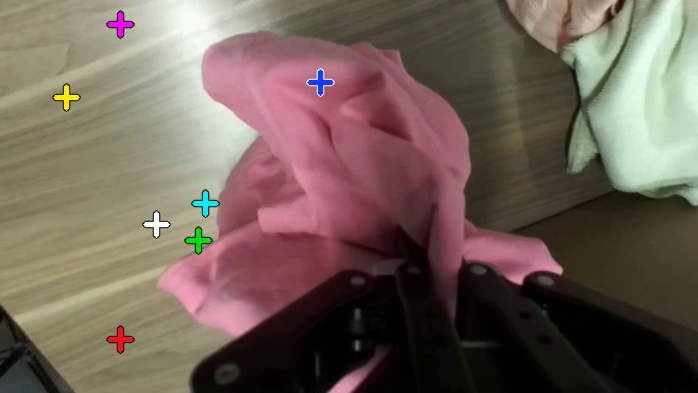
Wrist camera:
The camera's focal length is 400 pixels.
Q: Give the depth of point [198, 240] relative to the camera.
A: 35.6 cm
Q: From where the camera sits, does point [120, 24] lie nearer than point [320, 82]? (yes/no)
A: no
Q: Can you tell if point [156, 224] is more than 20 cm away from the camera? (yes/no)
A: yes
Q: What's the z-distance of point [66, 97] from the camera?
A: 30.5 cm
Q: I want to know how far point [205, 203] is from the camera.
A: 34.4 cm
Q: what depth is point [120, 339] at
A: 38.8 cm
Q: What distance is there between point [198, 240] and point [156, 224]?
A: 3.8 cm
